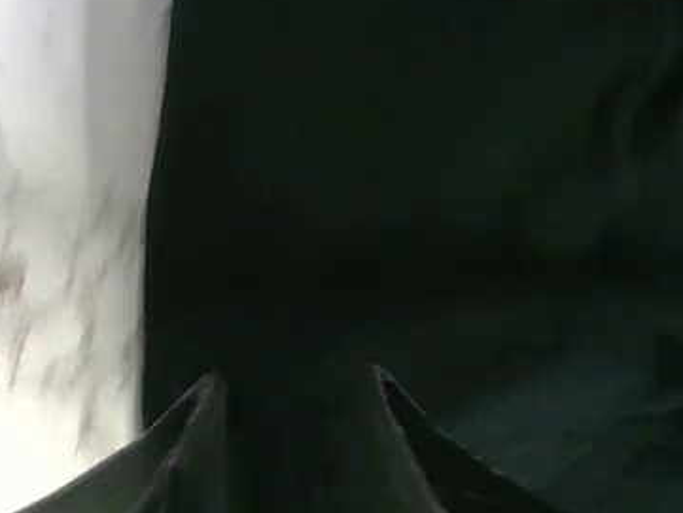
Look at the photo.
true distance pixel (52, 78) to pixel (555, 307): 5.5 in
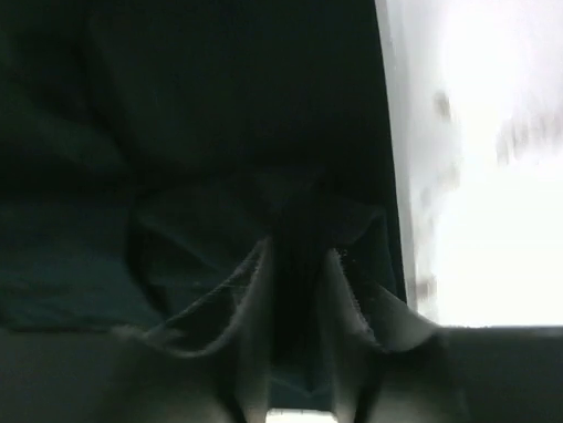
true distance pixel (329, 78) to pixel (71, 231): 4.8 in
